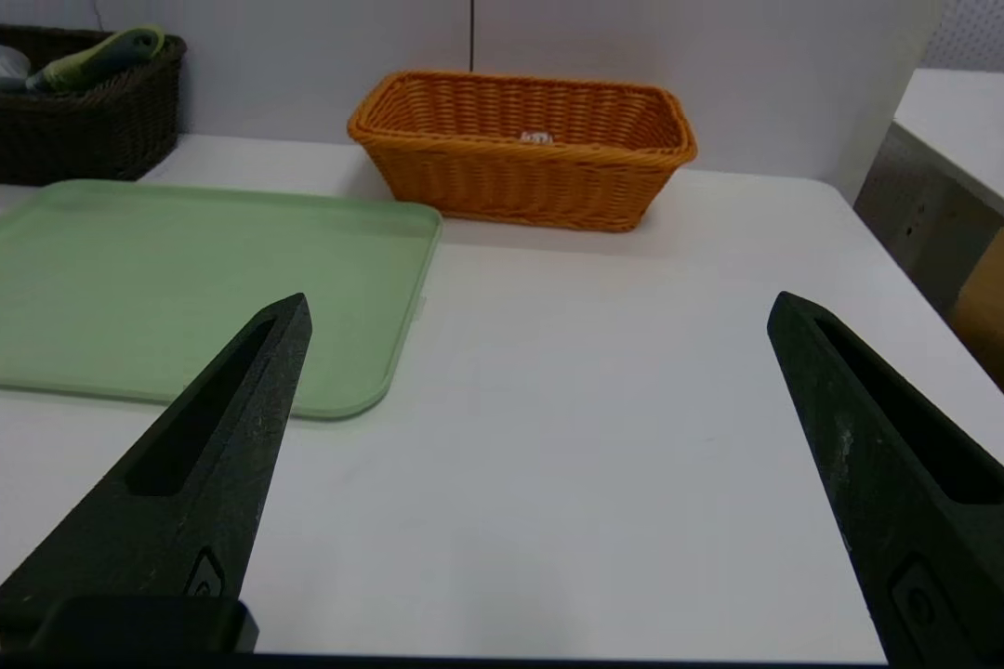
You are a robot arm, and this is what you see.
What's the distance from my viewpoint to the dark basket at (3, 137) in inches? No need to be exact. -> ~21 inches
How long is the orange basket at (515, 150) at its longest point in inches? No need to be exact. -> ~10 inches
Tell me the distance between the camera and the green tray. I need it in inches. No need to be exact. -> ~17 inches
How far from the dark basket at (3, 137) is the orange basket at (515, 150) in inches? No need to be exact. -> ~18 inches
